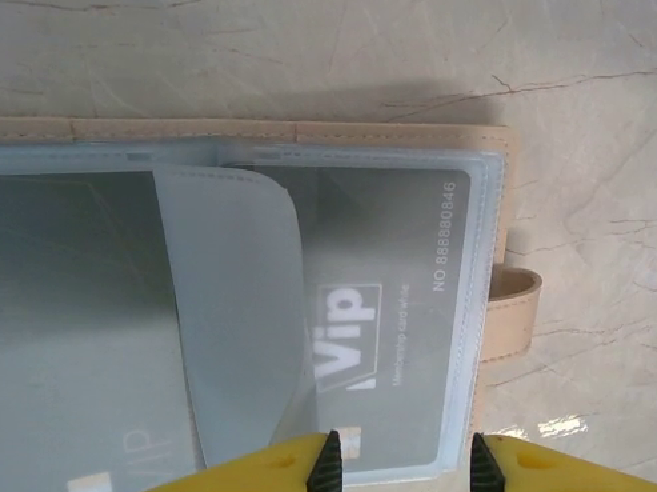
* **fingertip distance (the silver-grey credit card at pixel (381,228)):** 52 millimetres.
